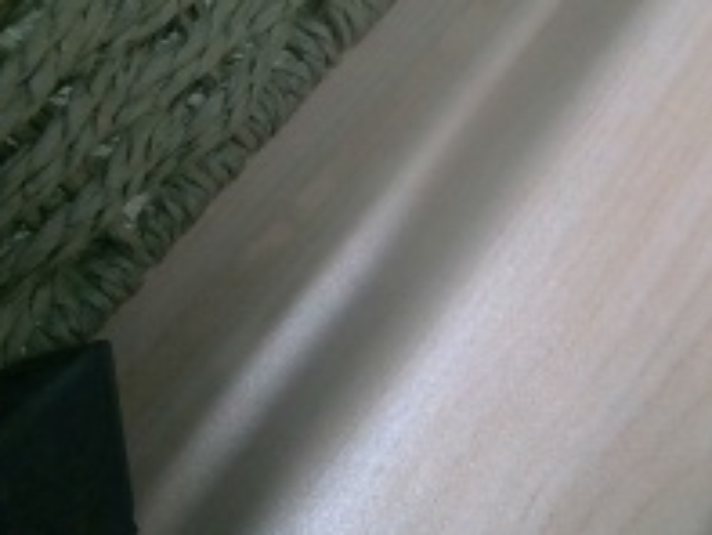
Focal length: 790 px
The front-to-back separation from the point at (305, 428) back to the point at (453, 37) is 3 centimeters.
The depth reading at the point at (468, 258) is 11 centimeters.
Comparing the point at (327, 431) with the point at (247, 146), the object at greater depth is the point at (247, 146).
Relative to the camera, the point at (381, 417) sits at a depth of 10 centimeters.
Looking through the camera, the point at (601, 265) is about 11 centimeters away.
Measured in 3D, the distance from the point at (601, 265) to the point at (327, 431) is 5 centimeters.
